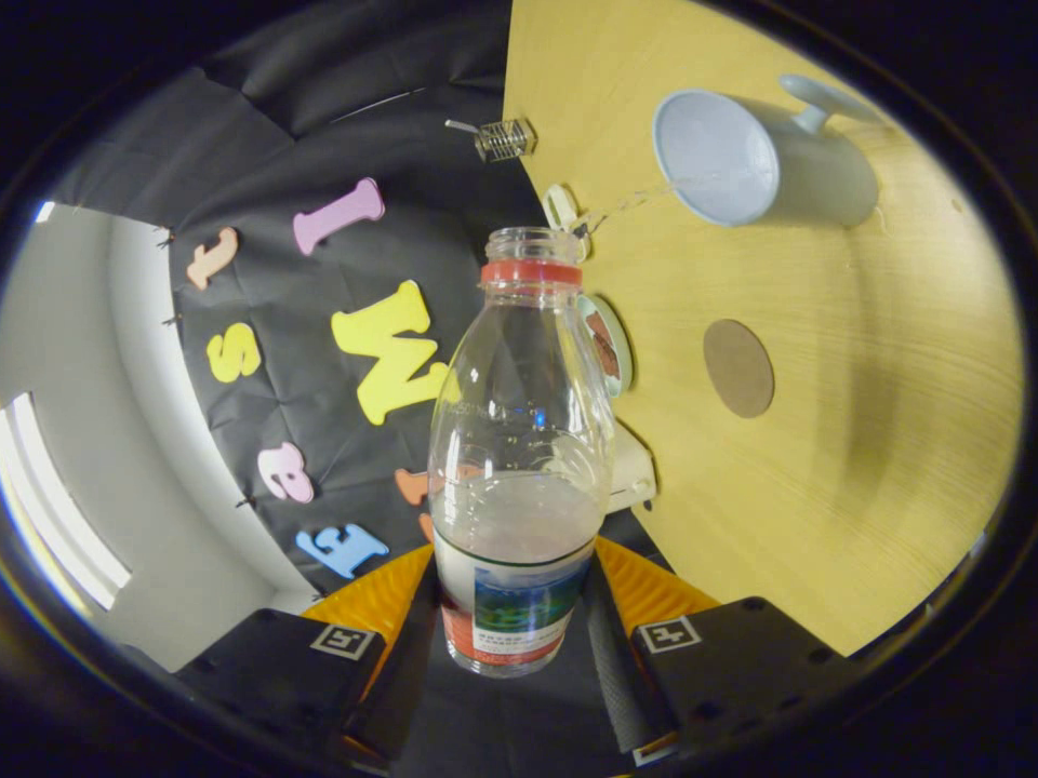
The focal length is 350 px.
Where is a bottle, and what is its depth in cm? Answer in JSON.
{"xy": [522, 428], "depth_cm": 8.8}
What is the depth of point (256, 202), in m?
0.67
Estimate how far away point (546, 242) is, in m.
0.09
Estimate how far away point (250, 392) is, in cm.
86.8
